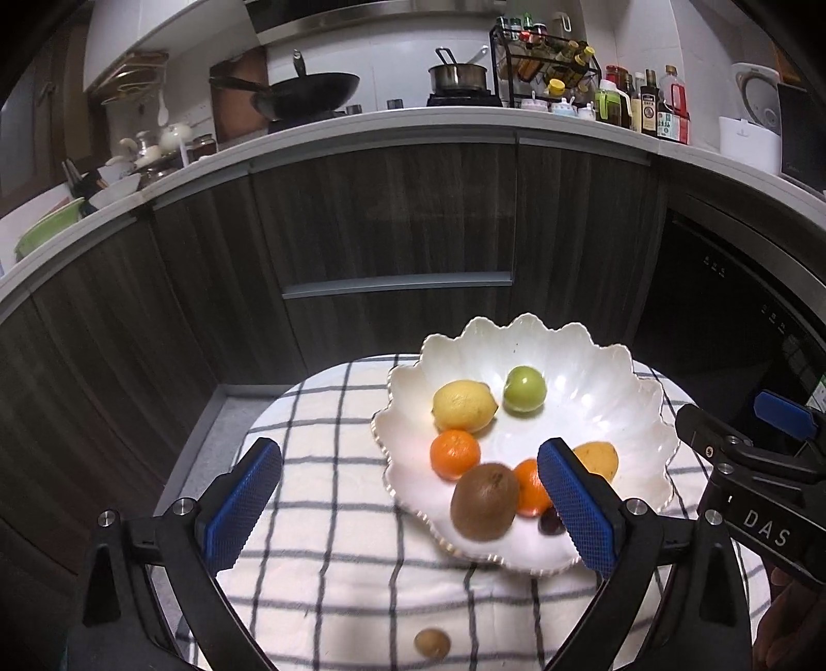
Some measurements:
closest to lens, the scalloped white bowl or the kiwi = kiwi
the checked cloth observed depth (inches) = 12.1
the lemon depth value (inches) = 11.2
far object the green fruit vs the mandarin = green fruit
